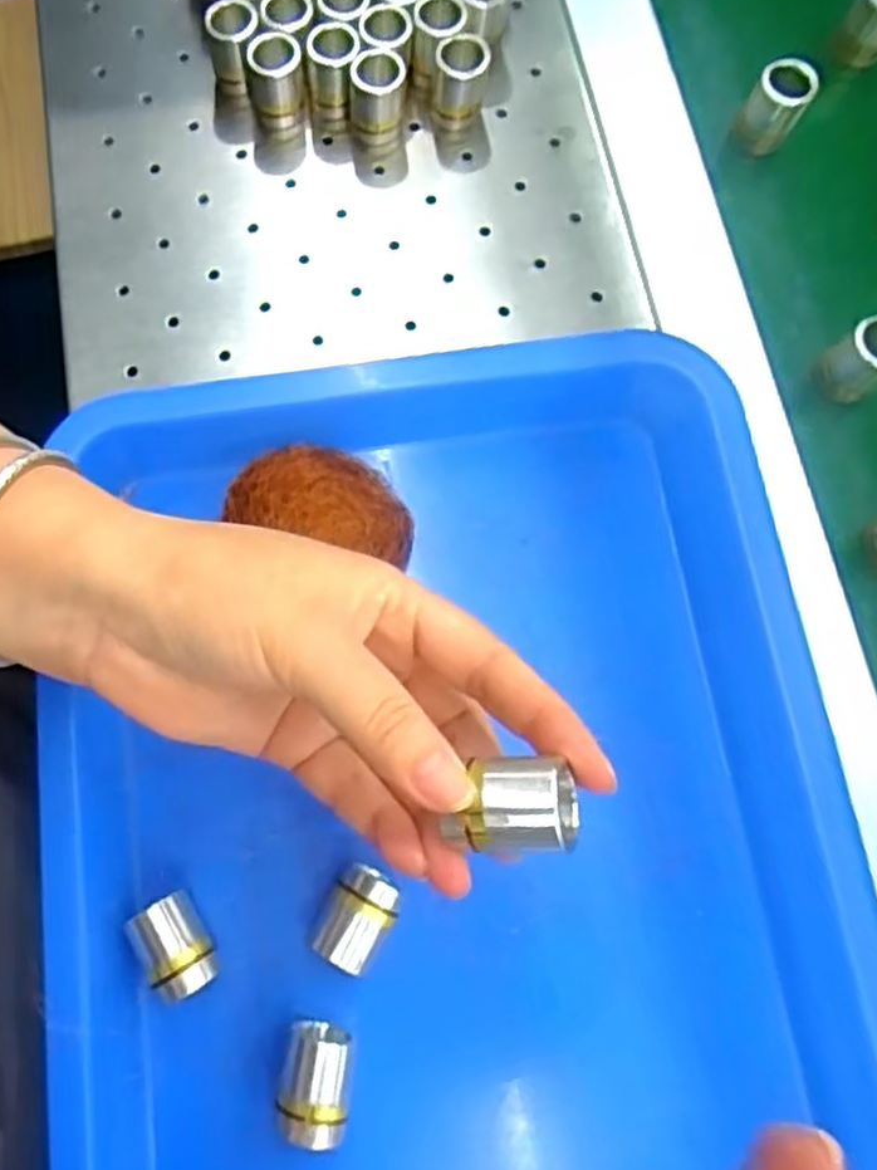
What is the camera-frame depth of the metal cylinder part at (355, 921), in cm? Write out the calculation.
Edges: (382, 874), (327, 963)
Physical span across the view ≈ 3.5 cm
Apparent span = √((382 - 327)² + (963 - 874)²) = 105 px
Focal length ≈ 840 px
Depth = focal length · physical span / apparent span = 840 · 3.5 / 105 = 28.0 cm
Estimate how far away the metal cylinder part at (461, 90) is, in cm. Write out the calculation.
Edges: (467, 33), (451, 134)
Physical span across the view ≈ 4.5 cm
Apparent span = √((467 - 451)² + (134 - 33)²) = 102 px
Depth = focal length · physical span / apparent span = 840 · 4.5 / 102 = 37.1 cm
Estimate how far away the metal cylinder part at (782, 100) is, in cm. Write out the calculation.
Edges: (807, 60), (742, 149)
Physical span across the view ≈ 4.7 cm
Apparent span = √((807 - 742)² + (149 - 60)²) = 110 px
Depth = focal length · physical span / apparent span = 840 · 4.7 / 110 = 35.9 cm
